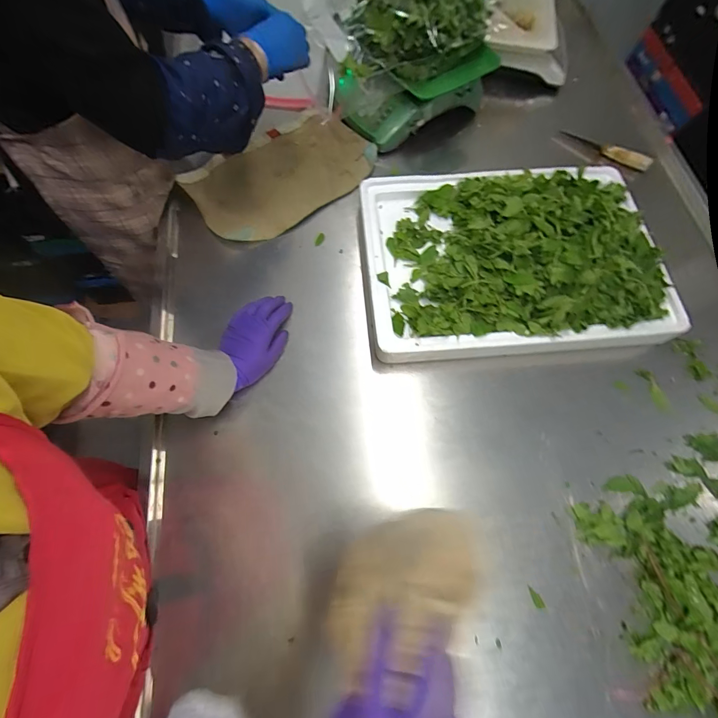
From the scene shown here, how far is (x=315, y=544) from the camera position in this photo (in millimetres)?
508

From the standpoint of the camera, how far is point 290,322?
2.104ft

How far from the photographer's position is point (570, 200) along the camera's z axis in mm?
594

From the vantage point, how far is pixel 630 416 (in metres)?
0.585

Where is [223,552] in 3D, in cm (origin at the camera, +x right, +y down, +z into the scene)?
(-18.8, 26.9, 50.3)

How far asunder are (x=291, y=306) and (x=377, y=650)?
1.632 feet

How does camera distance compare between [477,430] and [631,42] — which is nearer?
[477,430]

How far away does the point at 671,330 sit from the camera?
0.585m

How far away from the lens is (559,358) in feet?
2.117

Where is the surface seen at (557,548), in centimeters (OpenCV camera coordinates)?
(28.1, 26.8, 51.3)

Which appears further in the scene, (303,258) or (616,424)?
(303,258)

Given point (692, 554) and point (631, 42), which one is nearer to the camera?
point (692, 554)

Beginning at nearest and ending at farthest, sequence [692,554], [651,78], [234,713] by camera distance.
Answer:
1. [234,713]
2. [692,554]
3. [651,78]

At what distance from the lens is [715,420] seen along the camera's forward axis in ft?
1.902

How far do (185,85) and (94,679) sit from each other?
606mm

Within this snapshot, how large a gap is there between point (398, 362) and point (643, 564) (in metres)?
0.443

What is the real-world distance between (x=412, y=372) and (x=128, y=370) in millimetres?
407

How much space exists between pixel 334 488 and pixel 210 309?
0.401m

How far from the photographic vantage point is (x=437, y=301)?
617mm

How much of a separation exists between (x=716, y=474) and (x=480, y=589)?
40.6cm

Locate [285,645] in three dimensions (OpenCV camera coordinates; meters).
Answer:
(-0.095, 0.369, 0.466)

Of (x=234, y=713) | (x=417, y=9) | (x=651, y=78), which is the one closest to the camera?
(x=234, y=713)

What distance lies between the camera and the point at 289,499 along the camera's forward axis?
0.539 meters
